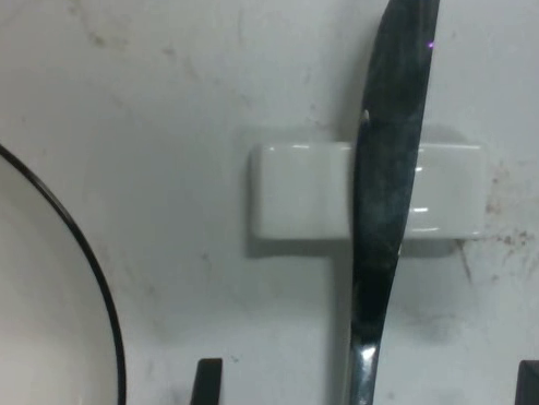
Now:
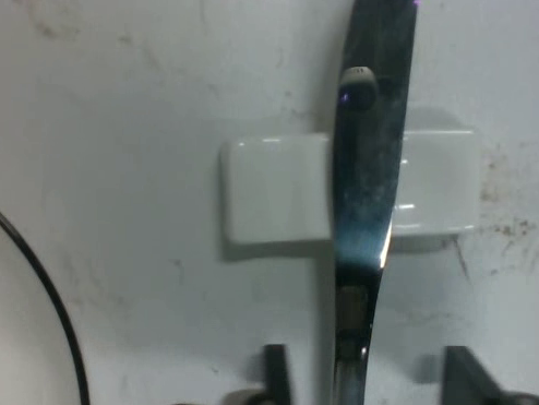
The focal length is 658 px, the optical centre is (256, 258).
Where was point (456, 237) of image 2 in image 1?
[462, 244]
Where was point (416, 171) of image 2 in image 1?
[429, 180]
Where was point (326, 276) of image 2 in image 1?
[342, 275]
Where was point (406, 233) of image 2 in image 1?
[417, 236]
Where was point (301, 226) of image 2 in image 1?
[323, 226]
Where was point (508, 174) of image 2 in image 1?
[510, 188]
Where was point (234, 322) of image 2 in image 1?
[254, 315]
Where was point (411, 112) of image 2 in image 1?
[426, 128]
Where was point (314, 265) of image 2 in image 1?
[332, 264]
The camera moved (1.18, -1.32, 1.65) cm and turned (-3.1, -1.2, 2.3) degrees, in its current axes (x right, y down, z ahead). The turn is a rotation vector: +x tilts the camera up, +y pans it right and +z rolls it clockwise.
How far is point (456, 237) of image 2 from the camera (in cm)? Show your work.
Same point in image 1: (462, 244)
Lens distortion: small
With the camera's turn undone = (462, 244) rotated by (3.1, 1.2, -2.3) degrees = (476, 199)
Disparity in y = 199 - 237 = -38 px
Pixels from centre = 199 - 258 = -59 px
Depth = (focal length * move down - pixels from centre * move ahead) / disparity = (658 * (-1.32) - (-59) * 1.65) / (-38) = (-868.56 - (-97.35)) / (-38) = -771.21 / (-38) = 20.3 cm
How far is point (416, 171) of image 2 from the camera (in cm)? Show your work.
Same point in image 1: (429, 180)
Lens distortion: small
With the camera's turn undone = (429, 180) rotated by (3.1, 1.2, -2.3) degrees = (441, 136)
Disparity in y = 136 - 171 = -35 px
Pixels from centre = 136 - 258 = -122 px
Depth = (focal length * move down - pixels from centre * move ahead) / disparity = (658 * (-1.32) - (-122) * 1.65) / (-35) = (-868.56 - (-201.3)) / (-35) = -667.26 / (-35) = 19.1 cm
